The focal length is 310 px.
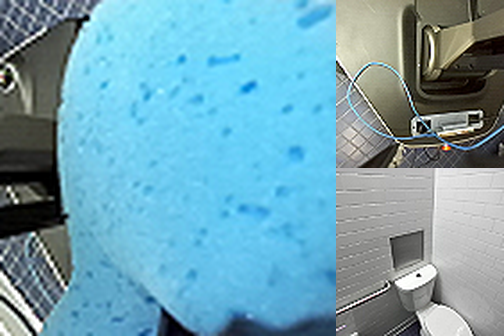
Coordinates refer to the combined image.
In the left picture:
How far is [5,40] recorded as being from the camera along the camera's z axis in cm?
95.0

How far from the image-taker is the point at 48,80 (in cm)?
54.1

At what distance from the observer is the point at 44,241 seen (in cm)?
52.5

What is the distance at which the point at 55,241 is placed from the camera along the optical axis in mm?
517

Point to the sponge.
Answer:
(245, 162)

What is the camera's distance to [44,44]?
0.546m

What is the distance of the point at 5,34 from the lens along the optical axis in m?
0.948

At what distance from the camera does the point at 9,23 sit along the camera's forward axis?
36.97 inches

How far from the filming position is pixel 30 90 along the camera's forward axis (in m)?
0.559
